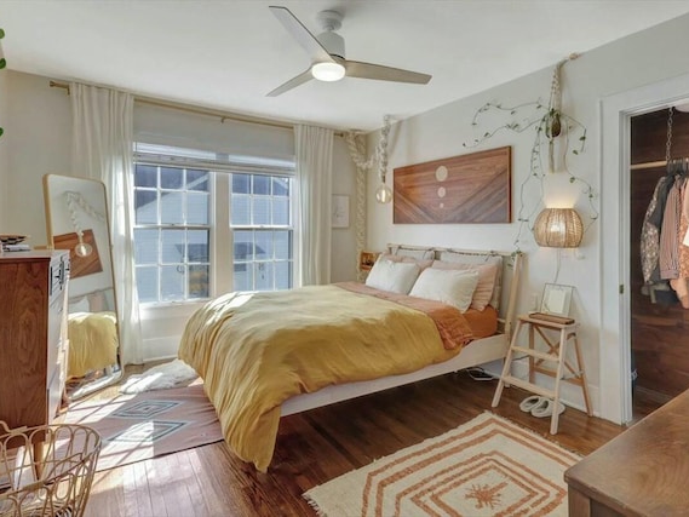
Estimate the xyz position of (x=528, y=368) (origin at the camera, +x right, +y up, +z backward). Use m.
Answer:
(1.48, -0.88, -3.10)

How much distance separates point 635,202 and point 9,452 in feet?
14.2

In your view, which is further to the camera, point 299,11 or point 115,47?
point 115,47

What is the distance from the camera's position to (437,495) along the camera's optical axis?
1.88 metres

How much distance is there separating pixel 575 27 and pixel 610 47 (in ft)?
1.30

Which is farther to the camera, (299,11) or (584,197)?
(584,197)

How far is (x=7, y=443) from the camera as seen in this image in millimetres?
1606

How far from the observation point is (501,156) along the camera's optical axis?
3.33 meters

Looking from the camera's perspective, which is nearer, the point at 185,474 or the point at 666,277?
the point at 185,474

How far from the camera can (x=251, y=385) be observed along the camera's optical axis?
2.04m

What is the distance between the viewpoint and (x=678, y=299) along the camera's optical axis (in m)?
2.85

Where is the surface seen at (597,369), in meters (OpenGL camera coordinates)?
(1.79, -0.78, -2.71)

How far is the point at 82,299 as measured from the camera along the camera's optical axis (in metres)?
3.27

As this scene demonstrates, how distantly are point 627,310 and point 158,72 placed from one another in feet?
12.8

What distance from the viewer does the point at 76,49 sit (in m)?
2.81

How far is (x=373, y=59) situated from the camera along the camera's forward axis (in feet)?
9.40

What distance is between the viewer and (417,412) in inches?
110

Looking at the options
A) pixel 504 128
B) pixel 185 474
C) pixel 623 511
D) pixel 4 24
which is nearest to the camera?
pixel 623 511

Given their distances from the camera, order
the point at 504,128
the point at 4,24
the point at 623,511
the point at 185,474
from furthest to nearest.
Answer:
the point at 504,128, the point at 4,24, the point at 185,474, the point at 623,511

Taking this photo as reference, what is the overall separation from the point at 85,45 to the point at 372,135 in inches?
120

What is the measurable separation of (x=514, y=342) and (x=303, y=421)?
63.9 inches

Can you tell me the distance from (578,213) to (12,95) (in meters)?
4.52

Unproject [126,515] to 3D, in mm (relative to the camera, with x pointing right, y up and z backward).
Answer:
(-986, -1164, -1811)
